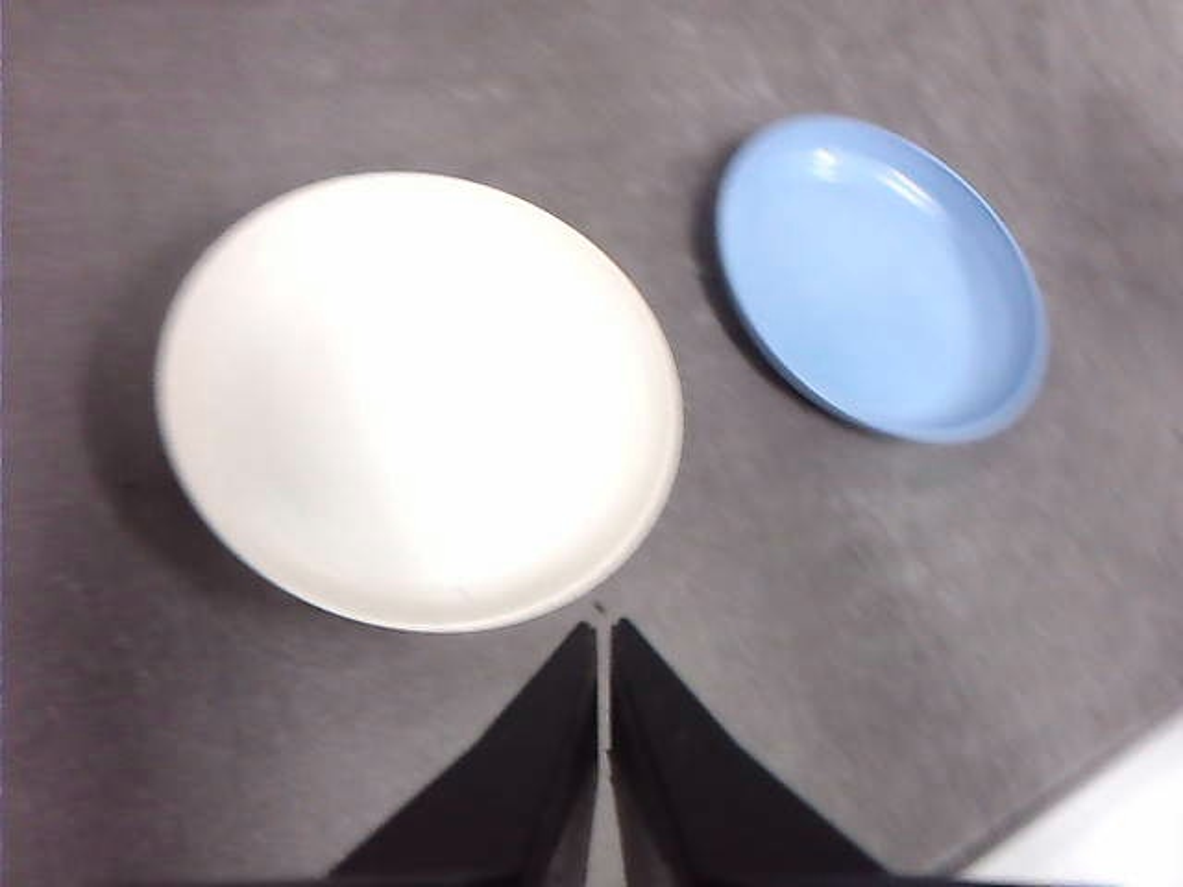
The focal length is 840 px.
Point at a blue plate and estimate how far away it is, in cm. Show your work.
Position in the image: (880, 274)
Endpoints: (740, 146), (1014, 421)
Span in pixels = sqrt((1014 - 740)**2 + (421 - 146)**2) = 388 px
Real span ~ 20.5 cm
Depth = focal length * real span / span in pixels = 840 * 20.5 / 388 = 44.4 cm
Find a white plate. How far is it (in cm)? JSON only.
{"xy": [418, 398], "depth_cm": 35.6}
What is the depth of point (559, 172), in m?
0.433
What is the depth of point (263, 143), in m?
0.381
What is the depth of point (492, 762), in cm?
8.4
